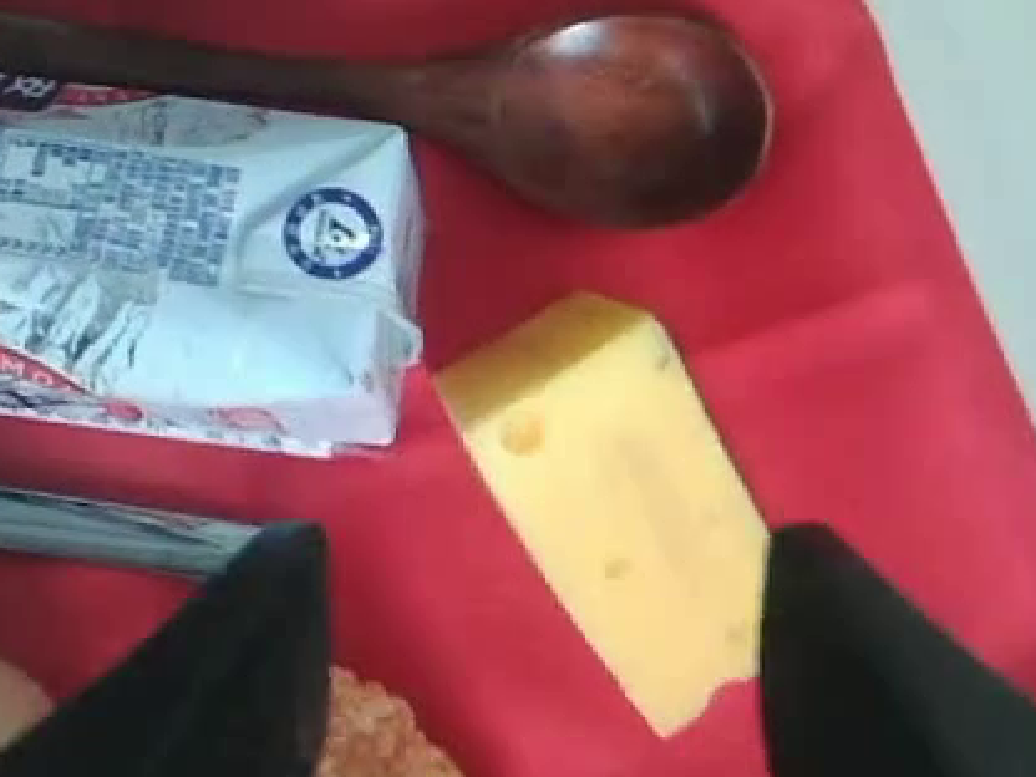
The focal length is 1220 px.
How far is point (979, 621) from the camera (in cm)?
20.4
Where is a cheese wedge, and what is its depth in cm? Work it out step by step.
Location: (608, 494)
Edges: (536, 566), (726, 453)
Apparent span = √((726 − 536)² + (566 − 453)²) = 221 px
Actual span ≈ 3.5 cm
Distance = focal length × actual span ÷ apparent span = 1220 × 3.5 ÷ 221 = 19.3 cm
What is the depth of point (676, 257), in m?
0.22
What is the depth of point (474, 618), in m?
0.21
